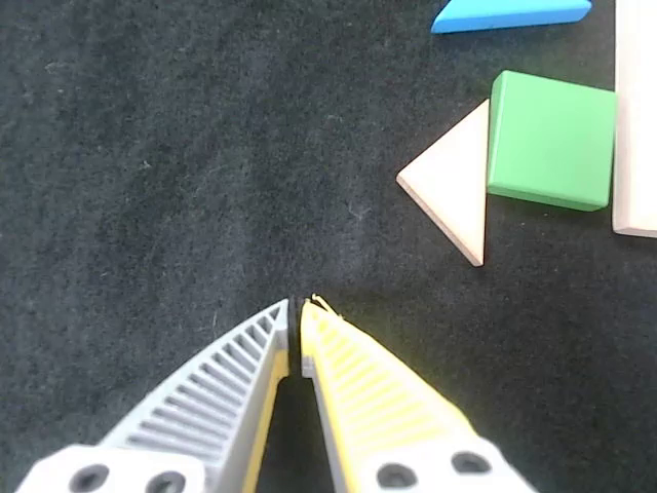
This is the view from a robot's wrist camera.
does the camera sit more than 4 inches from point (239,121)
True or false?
true
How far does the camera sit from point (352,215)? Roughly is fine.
roughly 5 inches
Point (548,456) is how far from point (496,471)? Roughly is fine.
roughly 3 inches
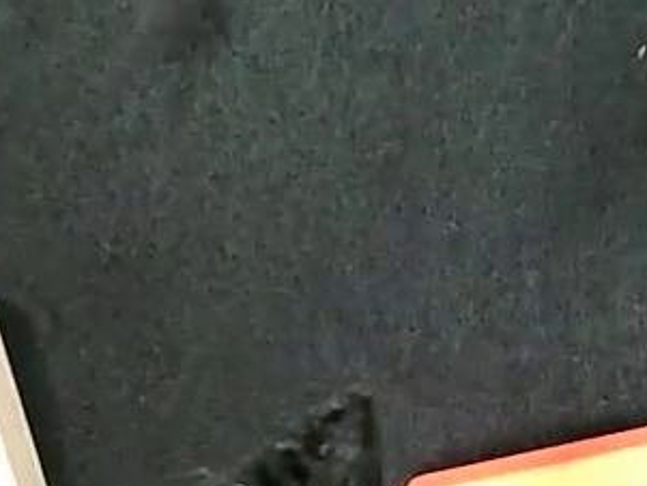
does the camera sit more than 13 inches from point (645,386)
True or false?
false
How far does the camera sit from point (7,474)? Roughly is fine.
roughly 7 inches
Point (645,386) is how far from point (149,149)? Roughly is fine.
roughly 4 inches
